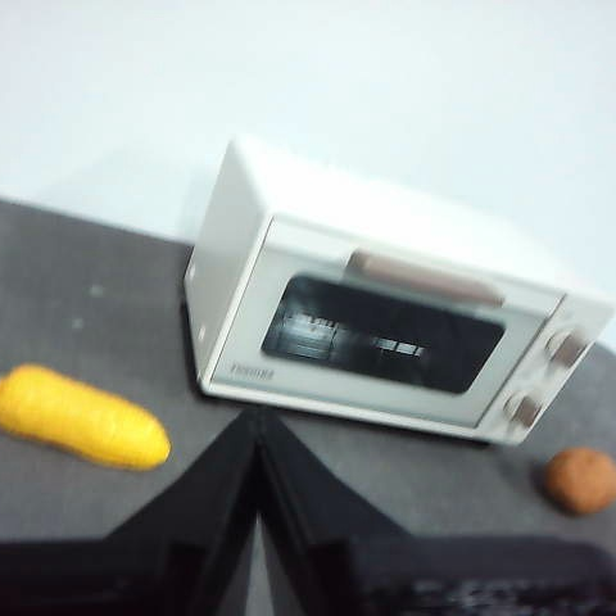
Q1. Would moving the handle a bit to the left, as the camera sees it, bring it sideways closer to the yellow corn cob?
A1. yes

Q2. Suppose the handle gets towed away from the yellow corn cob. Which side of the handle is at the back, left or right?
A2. left

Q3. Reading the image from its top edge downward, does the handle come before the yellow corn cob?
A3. yes

